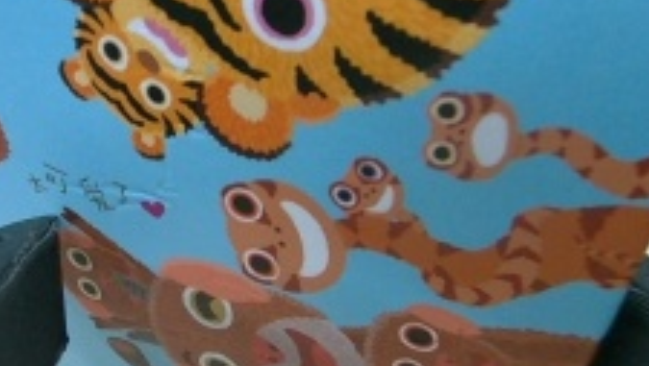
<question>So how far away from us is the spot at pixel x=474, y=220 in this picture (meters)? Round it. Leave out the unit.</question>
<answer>0.06</answer>
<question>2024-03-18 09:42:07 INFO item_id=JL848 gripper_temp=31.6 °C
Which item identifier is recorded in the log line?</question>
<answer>The recorded item identifier is JL848.</answer>
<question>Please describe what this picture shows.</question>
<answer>The picture shows a close, sideways view of a colourful cartoon illustration of wide-eyed animals, including striped orange tigers, snakes and other brown creatures, on a light blue background with a handwritten note and a small heart, while dark shapes are visible at the edges.</answer>
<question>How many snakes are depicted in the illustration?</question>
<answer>Three snakes are depicted in the illustration.</answer>
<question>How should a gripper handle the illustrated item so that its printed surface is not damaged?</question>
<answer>It should be held gently by its edges, without scraping or creasing the printed surface.</answer>
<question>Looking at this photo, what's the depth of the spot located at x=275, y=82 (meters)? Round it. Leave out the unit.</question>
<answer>0.06</answer>
